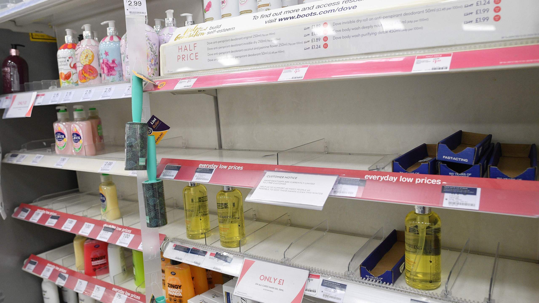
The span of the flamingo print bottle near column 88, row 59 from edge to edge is 7.6 cm.
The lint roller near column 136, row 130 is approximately 5.3 cm in width.
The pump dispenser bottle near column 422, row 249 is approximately 7.9 cm in width.
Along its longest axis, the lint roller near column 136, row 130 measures 23.0 cm.
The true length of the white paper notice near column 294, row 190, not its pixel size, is 18.8 cm.
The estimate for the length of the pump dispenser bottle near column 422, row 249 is 18.4 cm.
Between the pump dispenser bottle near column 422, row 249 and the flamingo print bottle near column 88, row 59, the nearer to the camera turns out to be the pump dispenser bottle.
